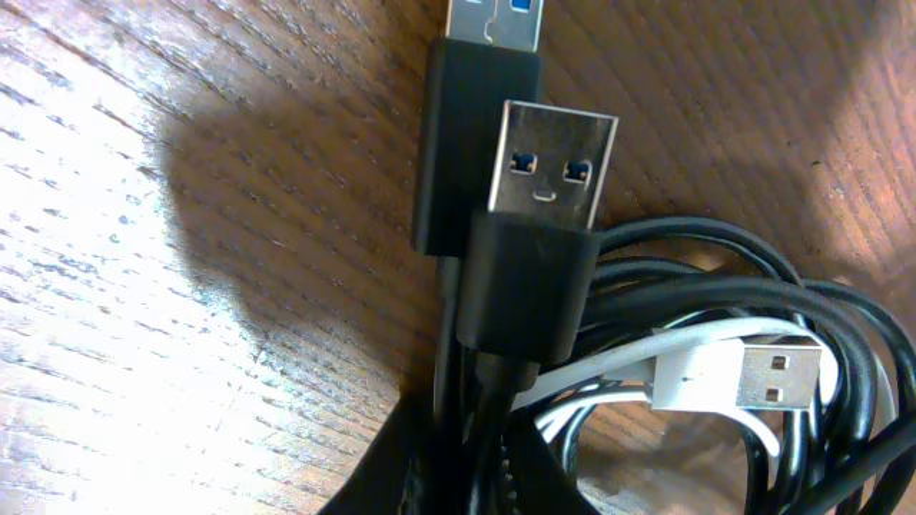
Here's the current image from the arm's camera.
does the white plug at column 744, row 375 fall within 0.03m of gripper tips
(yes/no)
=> no
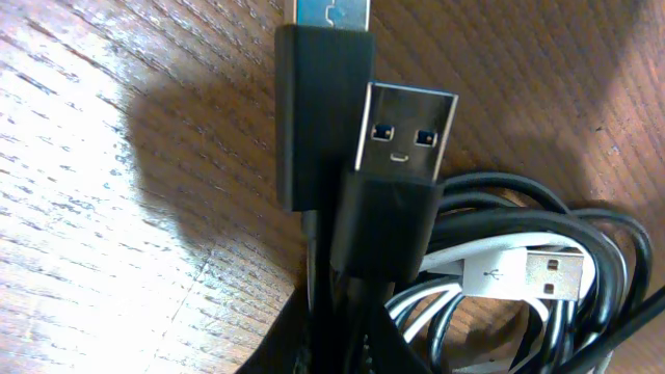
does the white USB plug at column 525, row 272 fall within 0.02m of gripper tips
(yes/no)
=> no
